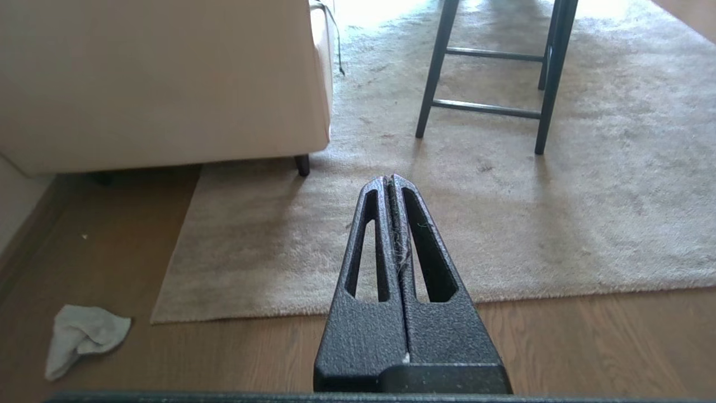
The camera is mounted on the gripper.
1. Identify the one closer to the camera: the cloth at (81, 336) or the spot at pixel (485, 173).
The cloth at (81, 336)
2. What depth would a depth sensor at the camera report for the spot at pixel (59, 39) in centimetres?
70.5 cm
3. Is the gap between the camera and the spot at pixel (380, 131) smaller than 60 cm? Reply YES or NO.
NO
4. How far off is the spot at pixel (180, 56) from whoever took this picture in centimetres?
74.3 cm
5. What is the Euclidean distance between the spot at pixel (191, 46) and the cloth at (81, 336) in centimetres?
66.8 cm
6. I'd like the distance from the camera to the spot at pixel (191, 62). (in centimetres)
75.3 cm
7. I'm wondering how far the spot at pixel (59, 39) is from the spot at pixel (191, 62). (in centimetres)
24.4 cm
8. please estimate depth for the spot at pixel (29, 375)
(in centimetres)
78.6 cm
